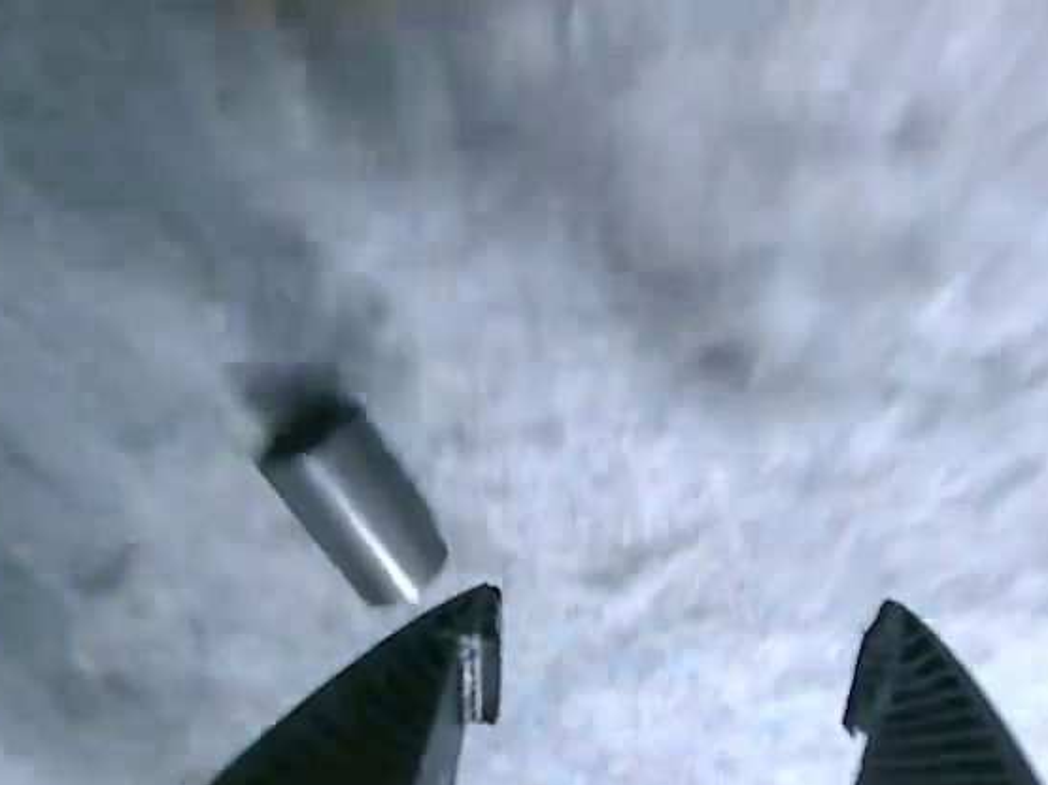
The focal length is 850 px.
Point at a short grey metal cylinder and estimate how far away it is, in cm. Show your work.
Location: (331, 467)
Opposite edges: (294, 418), (424, 587)
Size in pixels = sqrt((424 - 294)^2 + (587 - 418)^2) = 213 px
Actual size ≈ 3.8 cm
Distance = focal length * actual size / size in pixels = 850 * 3.8 / 213 = 15.2 cm
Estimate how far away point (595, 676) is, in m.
0.18
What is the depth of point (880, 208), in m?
0.12
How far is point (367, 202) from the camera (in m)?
0.12
